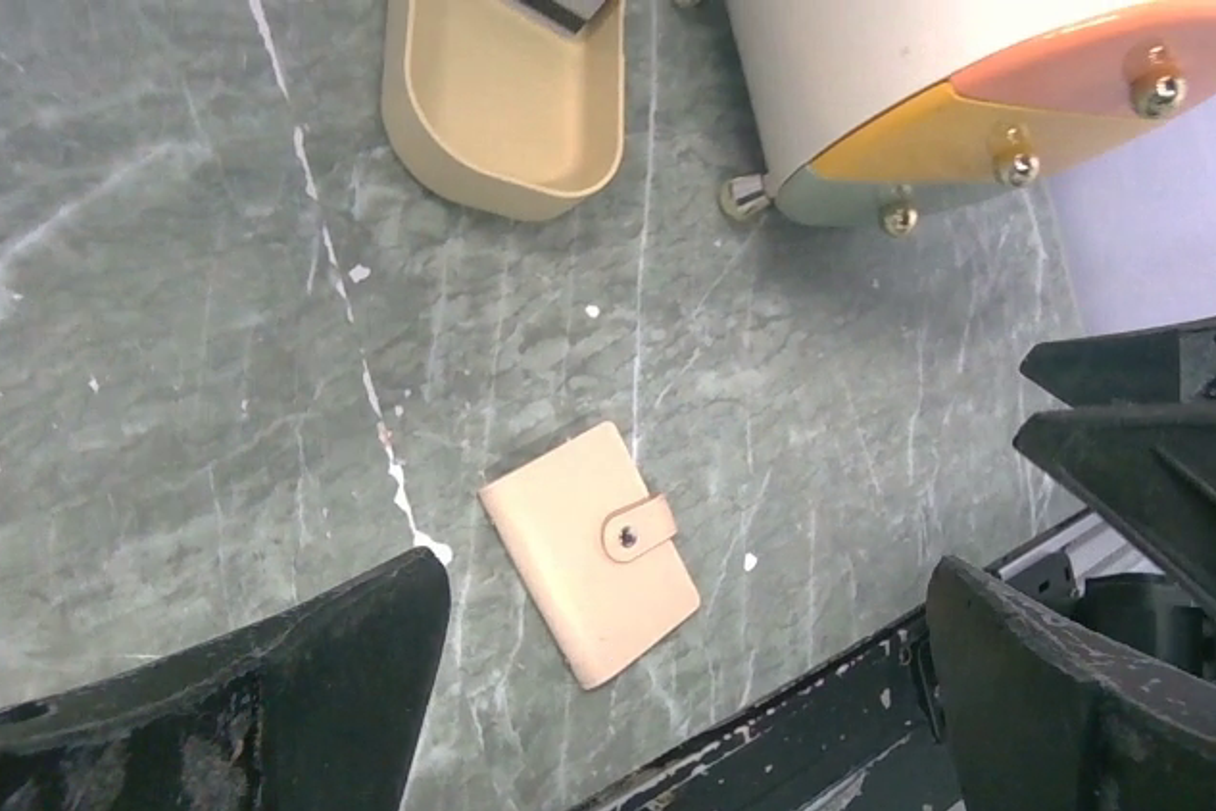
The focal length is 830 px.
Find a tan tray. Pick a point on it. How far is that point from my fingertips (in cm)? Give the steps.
Where the fingertips would meet: pixel (684, 564), depth ≈ 14.9 cm
Tan tray: pixel (502, 91), depth ≈ 40.0 cm
Ahead = object depth - fingertip depth = 40.0 - 14.9 = 25.1 cm
Right of the fingertips ≈ -9.9 cm
Down from the fingertips ≈ -19.9 cm
Total distance = sqrt(ahead^2 + right^2 + down^2) = sqrt(25.1^2 + (-9.9)^2 + (-19.9)^2) = 33.5 cm
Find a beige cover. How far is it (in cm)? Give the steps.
Location: (581, 523)
Opposite edges: (548, 454), (652, 647)
Size in the image = sqrt((652 - 548)^2 + (647 - 454)^2) = 219 px
True size ≈ 10.4 cm
Distance from the camera = focal length * true size / size in the image = 830 * 10.4 / 219 = 39.4 cm
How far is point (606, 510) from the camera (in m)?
0.394
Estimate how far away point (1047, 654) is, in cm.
9.6
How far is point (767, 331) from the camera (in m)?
0.492
